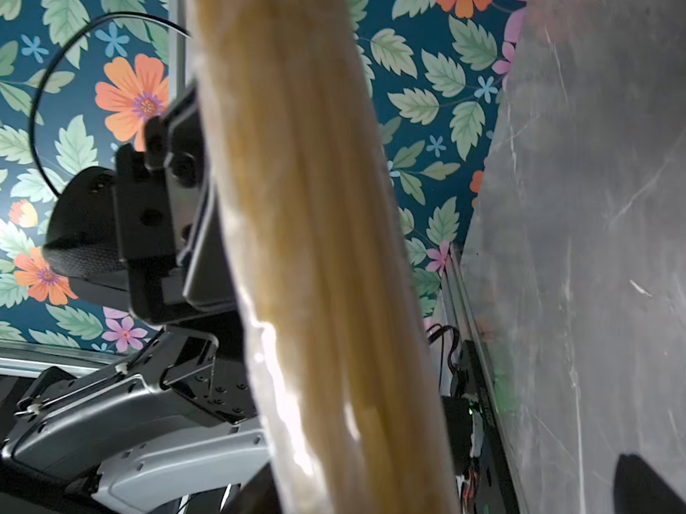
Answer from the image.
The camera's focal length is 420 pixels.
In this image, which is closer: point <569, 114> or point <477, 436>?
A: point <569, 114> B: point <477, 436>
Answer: A: point <569, 114>
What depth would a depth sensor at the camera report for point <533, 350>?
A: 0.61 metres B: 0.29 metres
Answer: B: 0.29 metres
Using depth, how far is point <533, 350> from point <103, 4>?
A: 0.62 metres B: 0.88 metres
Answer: A: 0.62 metres
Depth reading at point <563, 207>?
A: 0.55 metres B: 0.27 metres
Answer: B: 0.27 metres
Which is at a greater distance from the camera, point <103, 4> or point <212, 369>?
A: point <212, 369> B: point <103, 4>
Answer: B: point <103, 4>
